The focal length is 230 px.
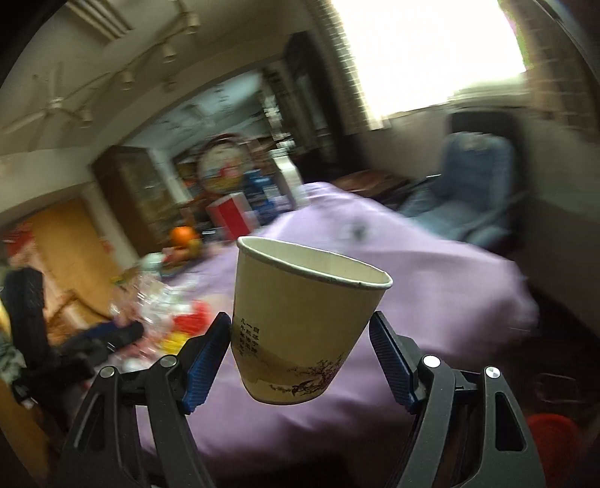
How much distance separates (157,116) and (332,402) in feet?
9.79

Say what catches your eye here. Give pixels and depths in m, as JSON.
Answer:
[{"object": "beige paper cup", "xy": [300, 323], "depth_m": 0.086}]

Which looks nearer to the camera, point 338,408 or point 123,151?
point 338,408

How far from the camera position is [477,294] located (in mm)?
190

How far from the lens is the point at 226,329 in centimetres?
10.5

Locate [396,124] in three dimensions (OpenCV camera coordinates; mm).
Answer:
(589, -813, 1175)

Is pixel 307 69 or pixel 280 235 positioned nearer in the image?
pixel 280 235

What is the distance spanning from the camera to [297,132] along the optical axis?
8.208 ft

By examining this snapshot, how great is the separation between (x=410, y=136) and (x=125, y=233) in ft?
9.66

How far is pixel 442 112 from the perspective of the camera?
0.79 meters

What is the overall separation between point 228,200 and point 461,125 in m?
0.99

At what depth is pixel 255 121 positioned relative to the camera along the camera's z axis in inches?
178.15

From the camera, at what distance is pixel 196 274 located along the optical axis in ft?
2.06

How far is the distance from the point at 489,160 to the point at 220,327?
93.9 centimetres

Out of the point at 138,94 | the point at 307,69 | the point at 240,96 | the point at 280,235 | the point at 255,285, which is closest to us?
the point at 255,285

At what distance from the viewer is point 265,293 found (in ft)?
0.28

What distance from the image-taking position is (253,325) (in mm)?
93

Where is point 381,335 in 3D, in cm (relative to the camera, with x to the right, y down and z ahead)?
(3.7, 3.7, 10.0)
